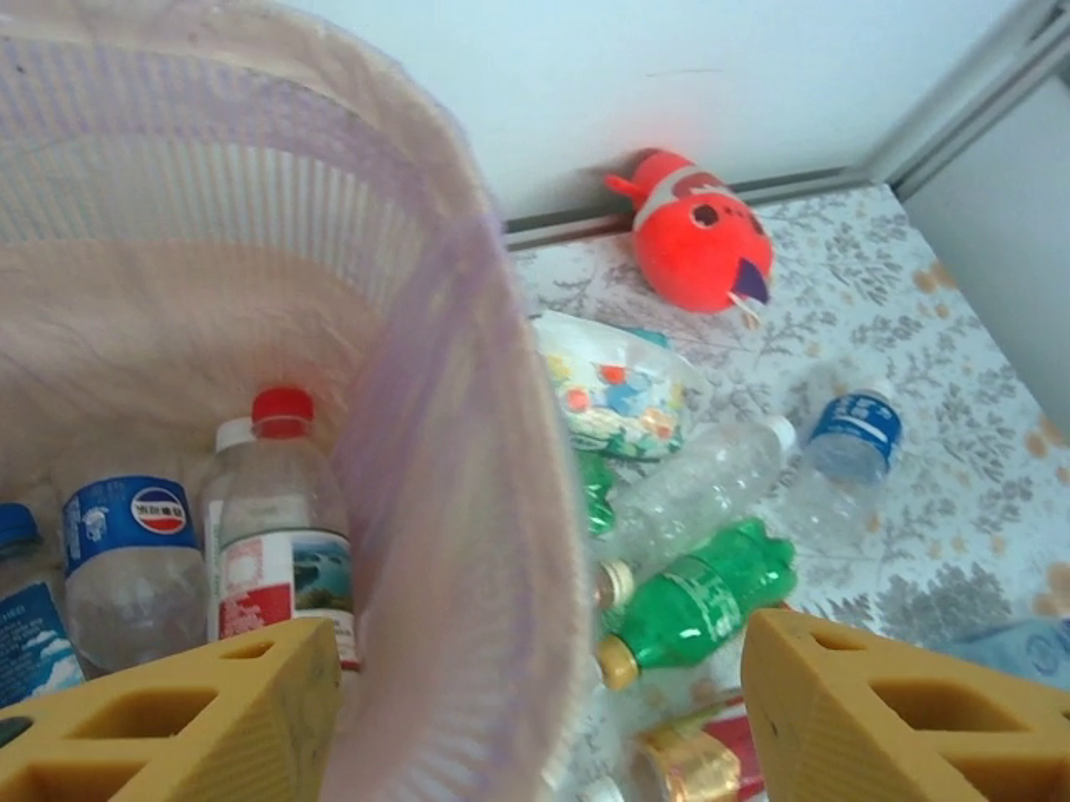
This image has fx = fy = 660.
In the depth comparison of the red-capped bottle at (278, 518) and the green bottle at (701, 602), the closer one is the red-capped bottle.
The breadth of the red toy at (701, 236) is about 98 mm.
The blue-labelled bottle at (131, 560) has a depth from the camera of 310 mm.
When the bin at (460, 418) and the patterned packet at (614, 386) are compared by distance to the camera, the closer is the bin.
